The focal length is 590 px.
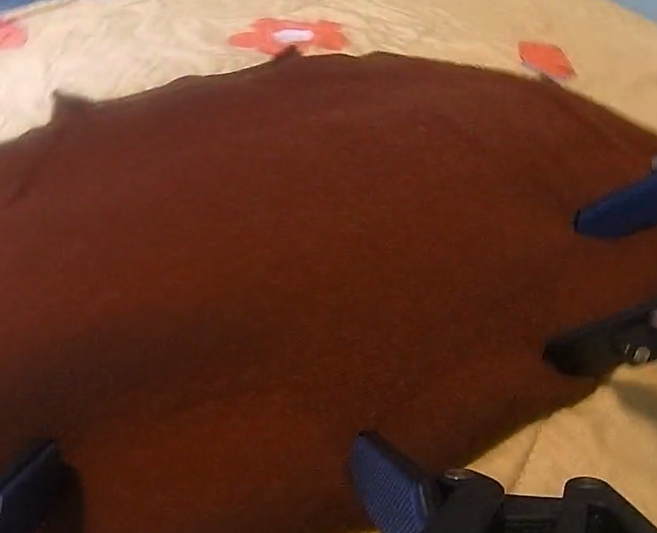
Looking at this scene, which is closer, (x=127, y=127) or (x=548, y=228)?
(x=548, y=228)

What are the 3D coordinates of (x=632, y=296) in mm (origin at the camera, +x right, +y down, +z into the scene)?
(116, 9, 203)

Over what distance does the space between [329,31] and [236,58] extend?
9.4cm

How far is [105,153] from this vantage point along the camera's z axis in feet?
0.84

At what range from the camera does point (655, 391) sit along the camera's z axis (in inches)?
7.14

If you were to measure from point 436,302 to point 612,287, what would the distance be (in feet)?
0.25

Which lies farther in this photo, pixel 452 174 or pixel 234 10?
pixel 234 10

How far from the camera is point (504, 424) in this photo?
167 millimetres

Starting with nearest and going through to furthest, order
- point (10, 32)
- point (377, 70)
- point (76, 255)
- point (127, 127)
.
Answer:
point (76, 255)
point (127, 127)
point (377, 70)
point (10, 32)

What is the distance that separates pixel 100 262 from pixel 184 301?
33 mm

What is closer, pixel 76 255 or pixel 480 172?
pixel 76 255

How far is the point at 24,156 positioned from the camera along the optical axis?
0.854ft

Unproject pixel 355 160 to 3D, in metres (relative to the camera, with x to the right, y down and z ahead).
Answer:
(0.012, -0.043, 0.242)

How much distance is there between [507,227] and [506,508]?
0.14m

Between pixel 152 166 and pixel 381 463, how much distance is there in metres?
0.16

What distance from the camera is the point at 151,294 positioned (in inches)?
6.58

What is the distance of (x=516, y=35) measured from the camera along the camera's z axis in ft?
1.55

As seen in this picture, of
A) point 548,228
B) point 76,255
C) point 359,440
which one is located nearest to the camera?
point 359,440

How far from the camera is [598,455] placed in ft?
0.53

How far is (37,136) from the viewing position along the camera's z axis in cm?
27.8

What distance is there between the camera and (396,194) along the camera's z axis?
22.3 centimetres

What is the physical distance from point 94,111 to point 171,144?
7.7 centimetres

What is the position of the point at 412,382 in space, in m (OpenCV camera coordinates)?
(0.025, 0.033, 0.167)
